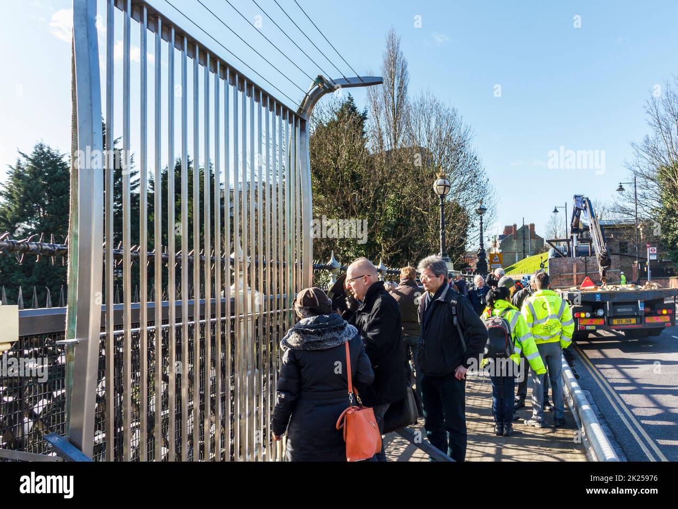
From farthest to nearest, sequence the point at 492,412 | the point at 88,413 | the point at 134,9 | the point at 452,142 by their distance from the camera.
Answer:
1. the point at 452,142
2. the point at 492,412
3. the point at 134,9
4. the point at 88,413

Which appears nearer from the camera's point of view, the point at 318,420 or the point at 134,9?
the point at 134,9

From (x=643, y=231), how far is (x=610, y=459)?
40002mm

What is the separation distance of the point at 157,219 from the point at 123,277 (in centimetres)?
39

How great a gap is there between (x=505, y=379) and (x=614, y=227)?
2487 cm

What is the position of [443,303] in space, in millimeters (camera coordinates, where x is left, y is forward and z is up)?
(-991, 4989, -462)

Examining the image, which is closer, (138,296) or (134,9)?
(134,9)

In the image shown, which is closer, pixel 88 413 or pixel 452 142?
pixel 88 413

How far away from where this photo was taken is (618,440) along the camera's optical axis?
6.03 metres

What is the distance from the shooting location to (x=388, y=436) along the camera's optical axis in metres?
6.41

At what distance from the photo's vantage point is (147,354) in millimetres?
2964

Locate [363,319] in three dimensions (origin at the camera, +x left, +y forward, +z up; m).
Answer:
(-0.20, 4.24, -0.53)

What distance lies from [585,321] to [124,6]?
13170 mm

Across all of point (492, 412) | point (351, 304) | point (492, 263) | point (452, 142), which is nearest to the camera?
point (351, 304)

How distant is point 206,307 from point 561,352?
208 inches

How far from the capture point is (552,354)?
681cm

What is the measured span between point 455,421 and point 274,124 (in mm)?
3101

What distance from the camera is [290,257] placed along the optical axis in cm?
471

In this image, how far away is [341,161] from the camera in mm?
16969

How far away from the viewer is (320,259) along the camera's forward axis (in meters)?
15.9

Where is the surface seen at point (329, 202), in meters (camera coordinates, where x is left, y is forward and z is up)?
(0.31, 16.97, 1.68)

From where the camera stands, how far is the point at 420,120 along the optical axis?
26.6 meters

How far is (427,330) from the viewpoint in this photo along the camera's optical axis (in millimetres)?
5020
